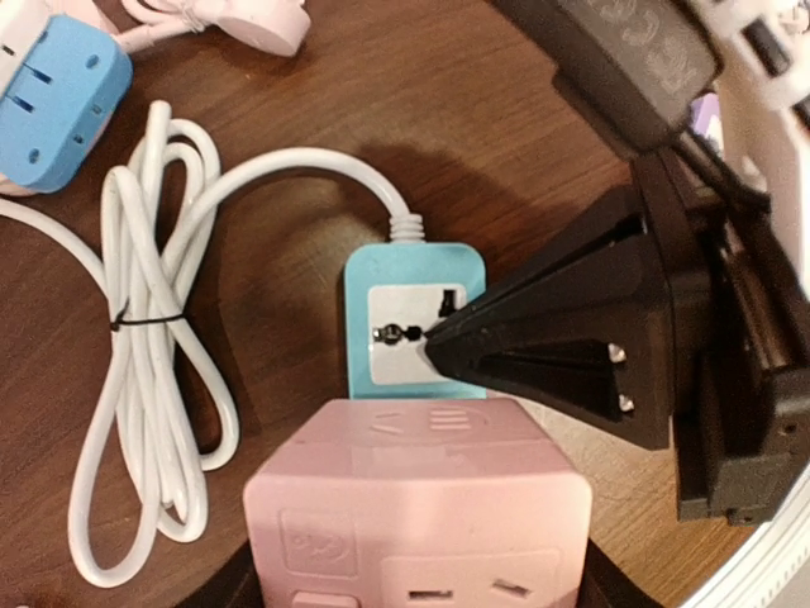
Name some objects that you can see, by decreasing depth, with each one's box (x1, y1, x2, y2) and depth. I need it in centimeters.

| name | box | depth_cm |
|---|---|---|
| blue plug adapter | [344, 243, 486, 399] | 14.2 |
| white coiled cable | [0, 101, 424, 588] | 13.4 |

